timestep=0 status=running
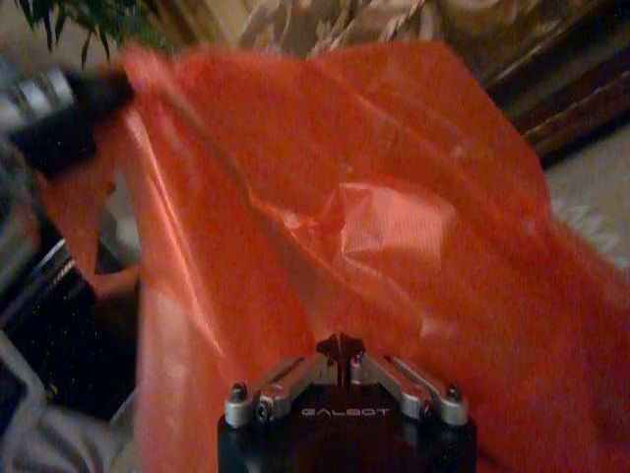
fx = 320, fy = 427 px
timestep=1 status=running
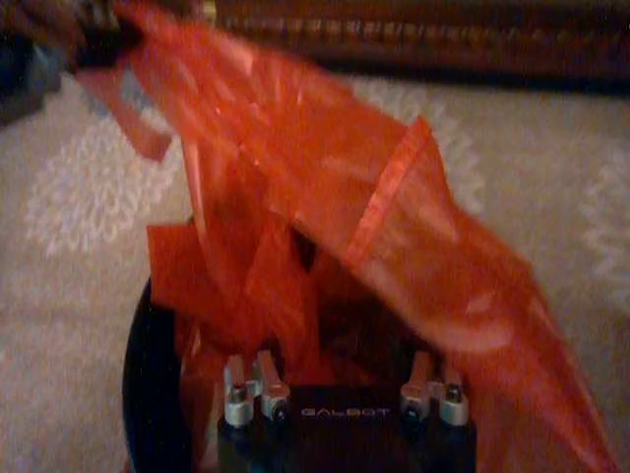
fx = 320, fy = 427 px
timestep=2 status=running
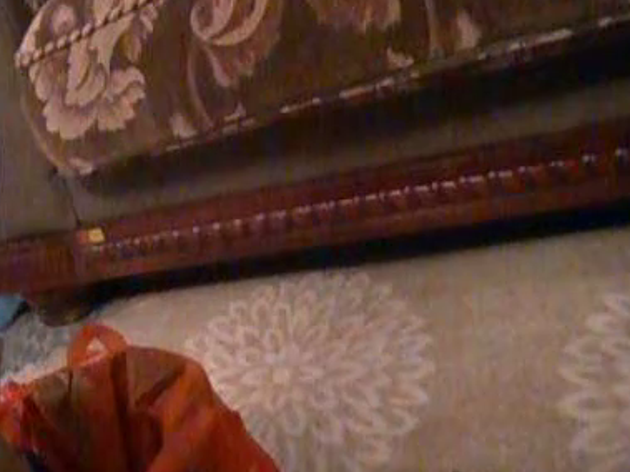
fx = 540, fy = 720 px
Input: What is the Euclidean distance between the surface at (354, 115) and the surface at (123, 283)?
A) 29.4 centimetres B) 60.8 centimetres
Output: B
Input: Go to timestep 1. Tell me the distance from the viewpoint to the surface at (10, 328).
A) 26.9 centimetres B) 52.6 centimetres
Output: B
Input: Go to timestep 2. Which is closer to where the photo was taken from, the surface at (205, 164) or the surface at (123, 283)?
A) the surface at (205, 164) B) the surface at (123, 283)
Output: A
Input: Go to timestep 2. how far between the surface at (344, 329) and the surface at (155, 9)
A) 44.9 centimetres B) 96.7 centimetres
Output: A
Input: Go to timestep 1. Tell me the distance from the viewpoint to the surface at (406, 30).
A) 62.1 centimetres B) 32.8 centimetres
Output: A
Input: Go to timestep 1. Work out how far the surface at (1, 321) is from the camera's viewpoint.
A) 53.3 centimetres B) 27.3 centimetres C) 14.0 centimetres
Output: A
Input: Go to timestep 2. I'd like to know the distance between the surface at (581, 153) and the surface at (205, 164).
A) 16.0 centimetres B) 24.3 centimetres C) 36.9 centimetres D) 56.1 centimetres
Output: D
